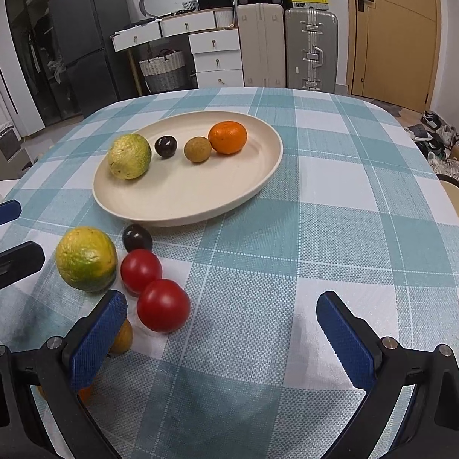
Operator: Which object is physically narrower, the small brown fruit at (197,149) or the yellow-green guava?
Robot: the small brown fruit
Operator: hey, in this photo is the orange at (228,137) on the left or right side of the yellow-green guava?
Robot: right
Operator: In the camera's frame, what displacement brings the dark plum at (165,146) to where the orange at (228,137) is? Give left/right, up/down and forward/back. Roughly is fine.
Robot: right by 7 centimetres, up by 0 centimetres, back by 2 centimetres
